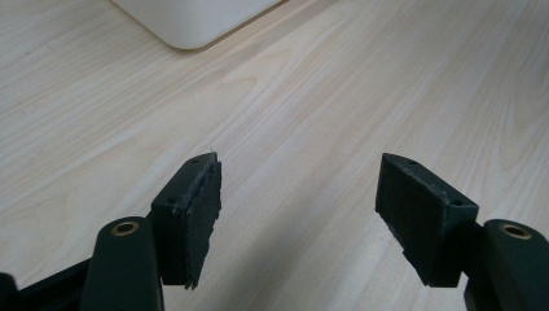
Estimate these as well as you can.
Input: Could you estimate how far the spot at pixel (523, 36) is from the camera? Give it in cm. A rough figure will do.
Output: 26 centimeters
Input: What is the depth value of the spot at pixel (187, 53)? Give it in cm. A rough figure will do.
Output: 21 centimeters
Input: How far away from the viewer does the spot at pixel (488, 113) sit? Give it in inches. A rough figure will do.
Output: 8 inches
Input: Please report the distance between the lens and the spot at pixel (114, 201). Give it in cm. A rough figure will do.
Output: 15 centimeters
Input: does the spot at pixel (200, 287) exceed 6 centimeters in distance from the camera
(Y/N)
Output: Y
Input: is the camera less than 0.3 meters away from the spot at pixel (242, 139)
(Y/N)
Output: Y
